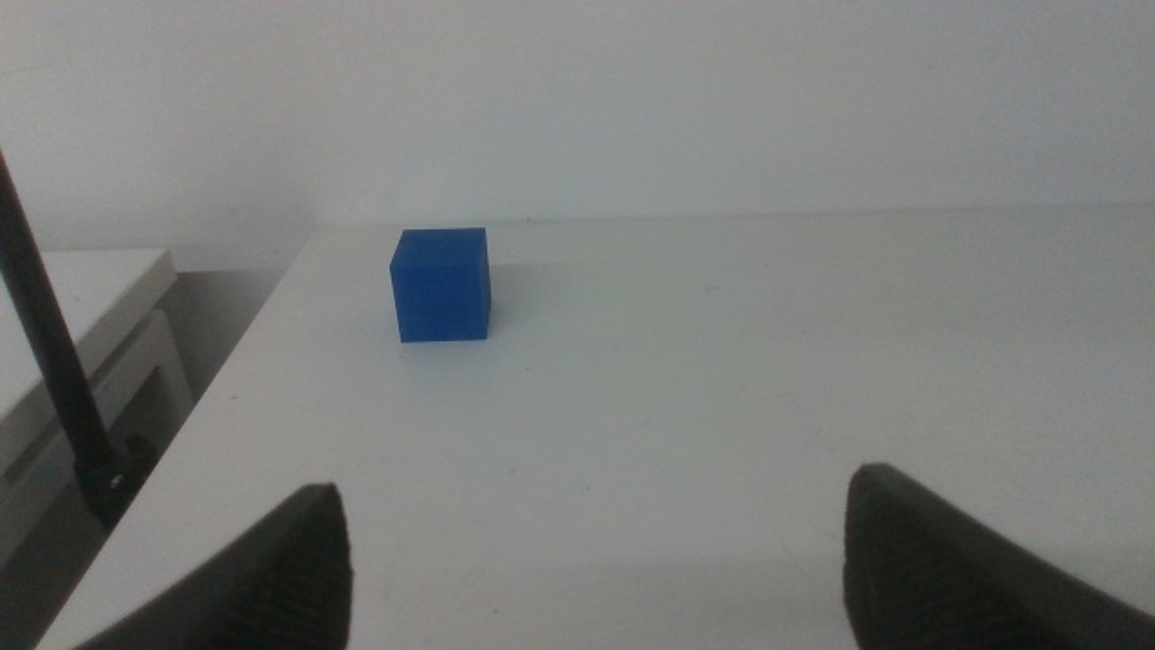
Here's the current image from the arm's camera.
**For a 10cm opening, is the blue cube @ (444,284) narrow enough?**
Yep

